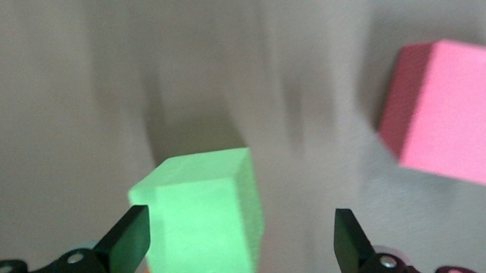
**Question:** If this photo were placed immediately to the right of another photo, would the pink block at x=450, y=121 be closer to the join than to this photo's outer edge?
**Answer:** no

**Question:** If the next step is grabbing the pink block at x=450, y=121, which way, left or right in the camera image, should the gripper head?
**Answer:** right

